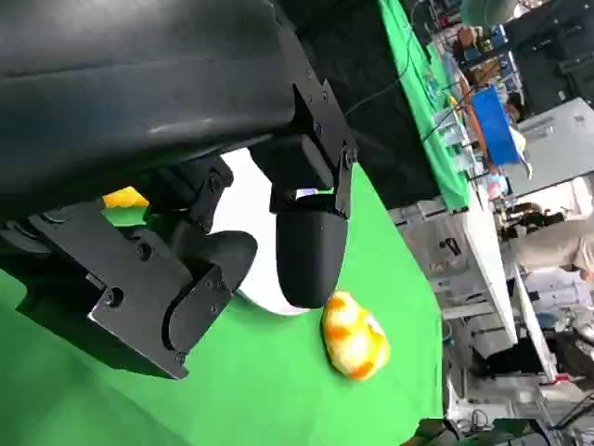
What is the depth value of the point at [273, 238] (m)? The depth is 0.396 m.
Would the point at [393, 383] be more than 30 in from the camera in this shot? no
